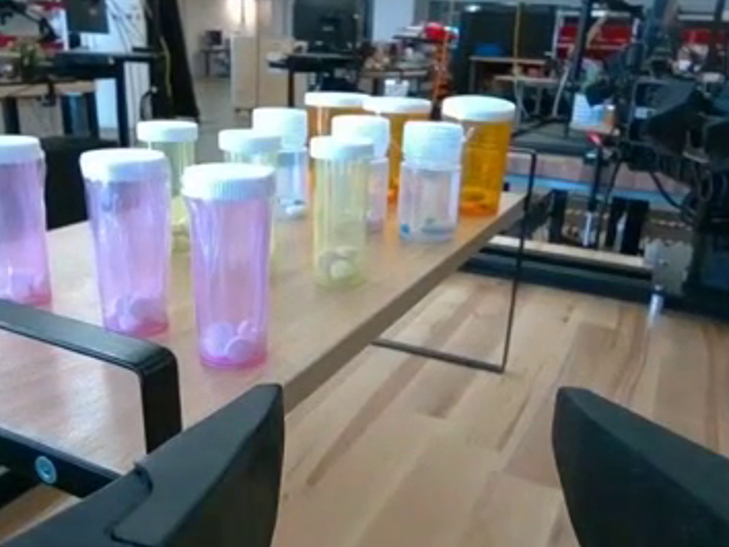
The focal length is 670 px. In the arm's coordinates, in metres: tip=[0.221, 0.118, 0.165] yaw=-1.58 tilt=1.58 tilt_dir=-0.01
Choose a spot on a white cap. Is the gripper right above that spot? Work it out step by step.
White cap: pixel (223, 181)
Spot straight below the gripper: below the picture
Offset right in the picture ≈ -0.054 m
Offset up in the picture ≈ 0.099 m
Picture right, in the arm's axes = (cos(yaw), sin(yaw)) = (cos(-1.58), sin(-1.58)) = (-0.009, -1.000)
Picture up, in the arm's axes = (-sin(yaw), cos(yaw)) = (1.000, -0.009)
Move = offset right × picture right + offset up × picture up = -0.054 × (-0.009, -1.000) + 0.099 × (1.000, -0.009) = (0.099, 0.053) m
New position = tip + move = (0.221, 0.118) + (0.099, 0.053) = (0.320, 0.171) m
Distance to move = √(0.099² + 0.053²) = 0.112 m
Lined up (within 0.02 m)? 0.112 ≥ 0.02, so no
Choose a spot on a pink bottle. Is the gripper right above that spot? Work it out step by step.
Pink bottle: pixel (126, 173)
Spot straight below the gripper: below the picture
Offset right in the picture ≈ -0.089 m
Offset up in the picture ≈ 0.116 m
Picture right, in the arm's axes = (cos(yaw), sin(yaw)) = (cos(-1.58), sin(-1.58)) = (-0.009, -1.000)
Picture up, in the arm's axes = (-sin(yaw), cos(yaw)) = (1.000, -0.009)
Move = offset right × picture right + offset up × picture up = -0.089 × (-0.009, -1.000) + 0.116 × (1.000, -0.009) = (0.117, 0.088) m
New position = tip + move = (0.221, 0.118) + (0.117, 0.088) = (0.338, 0.206) m
Distance to move = √(0.117² + 0.088²) = 0.146 m
Lined up (within 0.02 m)? 0.146 ≥ 0.02, so no
